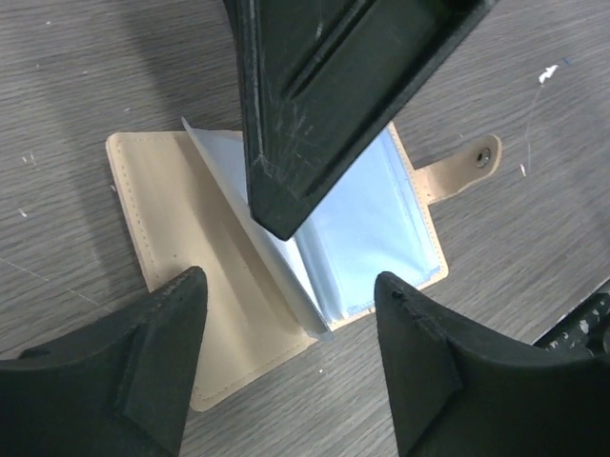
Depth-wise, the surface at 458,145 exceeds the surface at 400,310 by 14.6 cm.
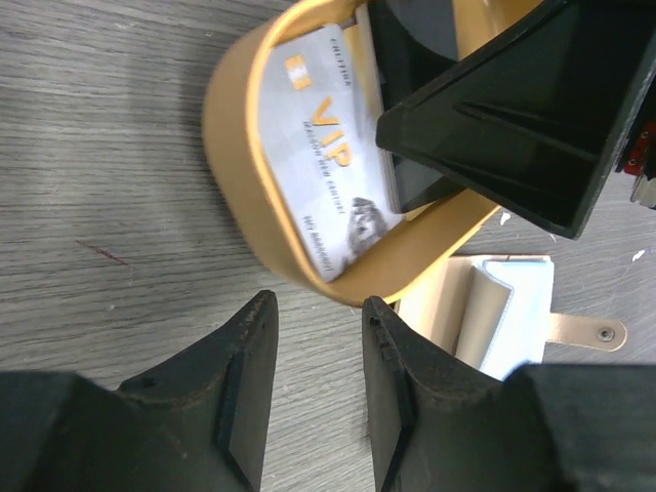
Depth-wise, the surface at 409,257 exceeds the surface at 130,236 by 3.3 cm.
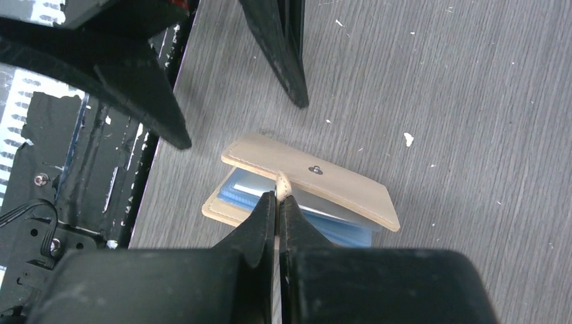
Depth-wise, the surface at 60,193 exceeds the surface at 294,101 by 7.3 cm.
